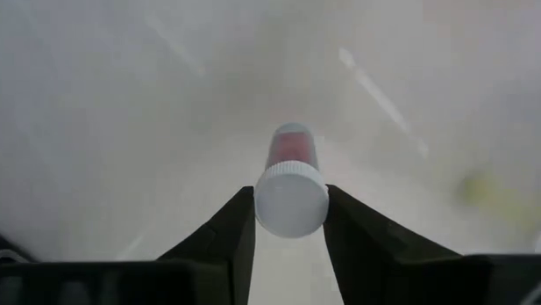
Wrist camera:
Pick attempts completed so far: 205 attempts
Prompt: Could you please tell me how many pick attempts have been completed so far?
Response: So far, 205 pick attempts have been completed.

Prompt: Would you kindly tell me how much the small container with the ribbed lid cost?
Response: I'm sorry, but its price can't be told from the photo.

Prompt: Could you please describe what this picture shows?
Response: A black two-fingered gripper is at a small container with a ribbed white cap and a reddish section, above a blurry pale surface with a yellowish patch at the right.

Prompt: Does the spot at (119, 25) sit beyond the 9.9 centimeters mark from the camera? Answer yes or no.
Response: yes

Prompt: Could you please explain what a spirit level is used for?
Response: A spirit level is used to check whether a surface is perfectly horizontal or vertical.

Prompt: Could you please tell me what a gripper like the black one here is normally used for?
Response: It is normally used for grasping, holding and moving objects.

